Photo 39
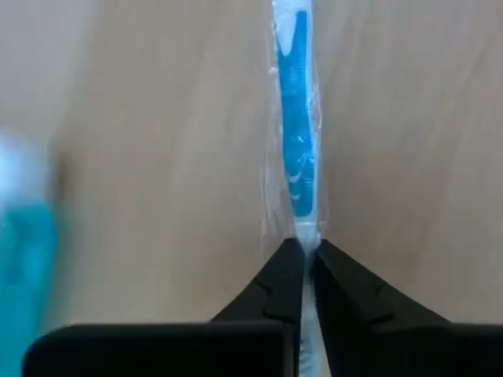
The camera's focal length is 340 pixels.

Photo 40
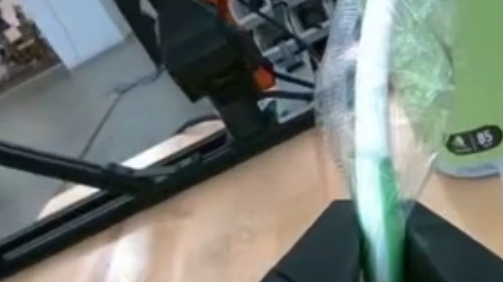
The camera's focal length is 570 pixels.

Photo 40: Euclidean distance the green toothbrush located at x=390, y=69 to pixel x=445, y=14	1.6 centimeters
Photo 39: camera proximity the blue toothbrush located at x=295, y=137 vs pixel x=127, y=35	the blue toothbrush located at x=295, y=137
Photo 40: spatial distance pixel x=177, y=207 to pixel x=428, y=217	55.3 centimeters
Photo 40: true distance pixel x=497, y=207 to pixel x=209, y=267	24.7 centimeters
